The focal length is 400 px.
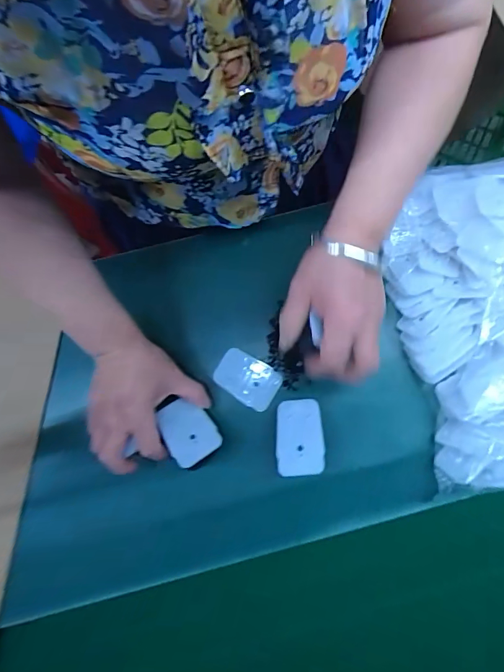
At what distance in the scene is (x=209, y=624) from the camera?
0.449 m

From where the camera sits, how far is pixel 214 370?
0.464 m

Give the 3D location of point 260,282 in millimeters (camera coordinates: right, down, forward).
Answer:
(13, -69, 477)

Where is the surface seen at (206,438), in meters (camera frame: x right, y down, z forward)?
(-0.041, 0.093, 0.427)

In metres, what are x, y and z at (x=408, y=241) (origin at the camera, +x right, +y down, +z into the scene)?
(0.177, -0.108, 0.418)

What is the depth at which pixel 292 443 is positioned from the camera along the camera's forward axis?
41.3cm

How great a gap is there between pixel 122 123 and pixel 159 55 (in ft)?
0.160

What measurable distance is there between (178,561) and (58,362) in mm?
241

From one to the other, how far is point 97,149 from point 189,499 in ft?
1.130

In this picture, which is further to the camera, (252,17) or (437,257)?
(437,257)

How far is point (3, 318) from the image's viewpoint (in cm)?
47.6

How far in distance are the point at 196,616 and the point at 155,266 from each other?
34.9 centimetres

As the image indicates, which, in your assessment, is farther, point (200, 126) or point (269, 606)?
point (269, 606)

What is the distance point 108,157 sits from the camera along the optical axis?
26.4cm

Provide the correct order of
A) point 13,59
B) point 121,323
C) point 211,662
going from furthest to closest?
point 211,662 > point 121,323 > point 13,59

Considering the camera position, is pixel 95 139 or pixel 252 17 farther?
pixel 95 139

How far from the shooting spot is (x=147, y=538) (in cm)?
44.4

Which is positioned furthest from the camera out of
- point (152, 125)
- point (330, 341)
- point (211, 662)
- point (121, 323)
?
point (211, 662)

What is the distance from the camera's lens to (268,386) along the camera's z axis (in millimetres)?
458

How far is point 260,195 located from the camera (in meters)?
0.396

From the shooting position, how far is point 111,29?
0.180 meters

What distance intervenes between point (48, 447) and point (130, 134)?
0.354m

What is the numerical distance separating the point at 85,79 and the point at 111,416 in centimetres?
30.0
